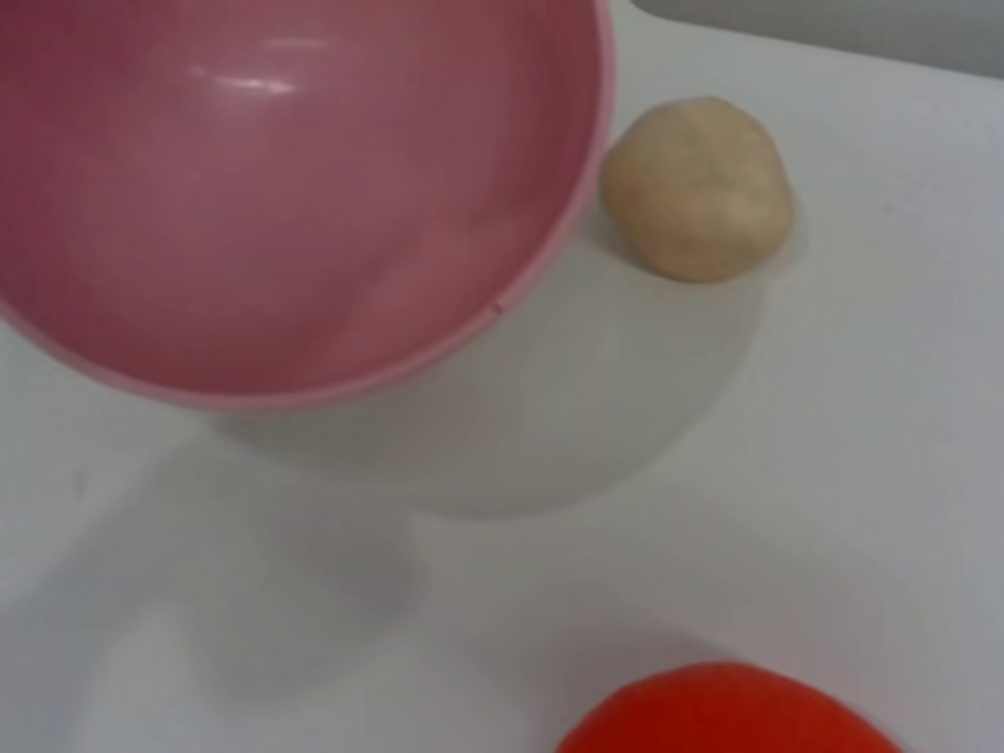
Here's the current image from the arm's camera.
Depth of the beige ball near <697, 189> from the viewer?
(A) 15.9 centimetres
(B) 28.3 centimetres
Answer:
B
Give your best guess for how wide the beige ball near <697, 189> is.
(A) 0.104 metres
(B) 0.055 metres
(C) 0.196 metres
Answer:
B
